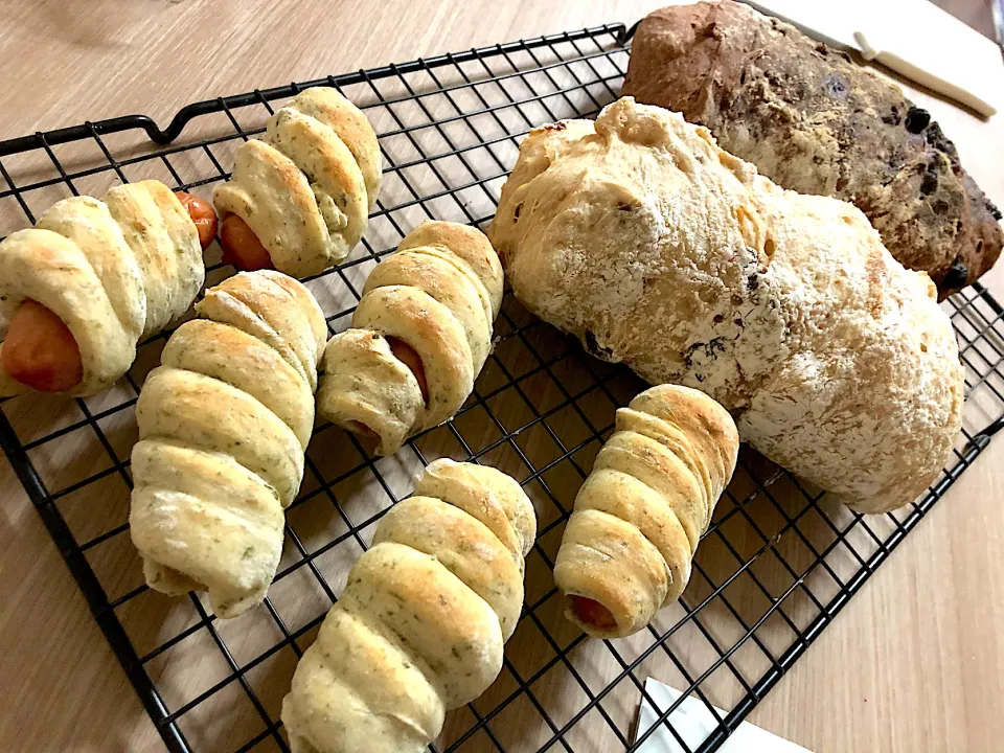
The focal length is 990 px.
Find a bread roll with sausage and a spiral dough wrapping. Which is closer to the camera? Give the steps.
Bread roll with sausage: at (227, 440), depth ≈ 29.9 cm
Spiral dough wrapping: at (644, 508), depth ≈ 33.9 cm
Compare the depths: 29.9 < 33.9
Answer: bread roll with sausage
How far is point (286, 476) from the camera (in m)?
0.31
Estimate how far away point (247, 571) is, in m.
0.29
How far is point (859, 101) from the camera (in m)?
0.50
